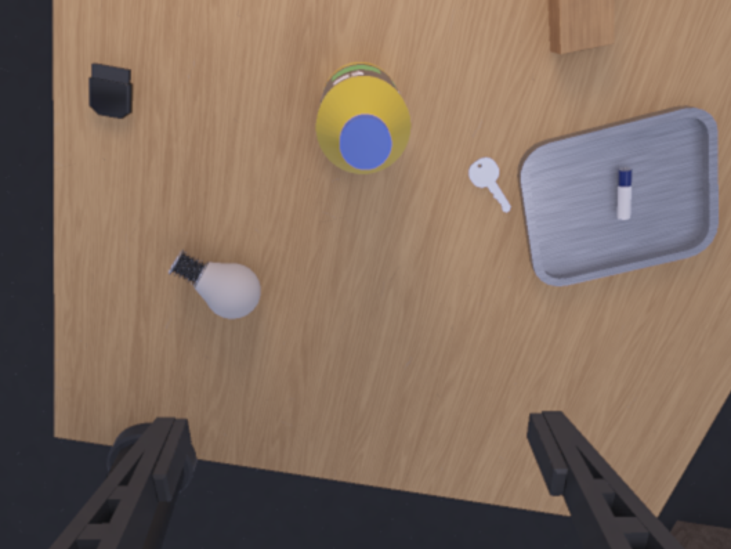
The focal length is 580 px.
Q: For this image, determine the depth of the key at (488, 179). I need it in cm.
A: Roughly 49.6 centimeters.
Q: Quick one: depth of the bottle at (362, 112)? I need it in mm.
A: Roughly 342 millimeters.
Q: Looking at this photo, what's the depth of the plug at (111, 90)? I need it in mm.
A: Roughly 447 millimeters.
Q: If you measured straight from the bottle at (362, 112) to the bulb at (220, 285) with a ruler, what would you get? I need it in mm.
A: Roughly 217 millimeters.
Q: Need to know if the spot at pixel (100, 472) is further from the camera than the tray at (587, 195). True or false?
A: True.
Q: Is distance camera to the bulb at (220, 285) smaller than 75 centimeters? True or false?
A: True.
